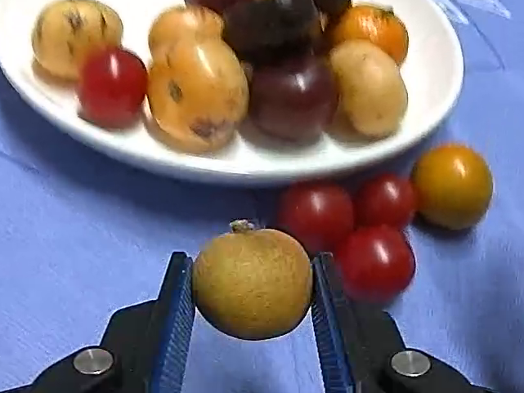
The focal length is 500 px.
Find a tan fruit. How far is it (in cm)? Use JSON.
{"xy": [251, 281], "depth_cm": 10.6}
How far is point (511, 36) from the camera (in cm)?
35.4
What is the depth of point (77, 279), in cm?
17.6
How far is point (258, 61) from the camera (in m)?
0.208
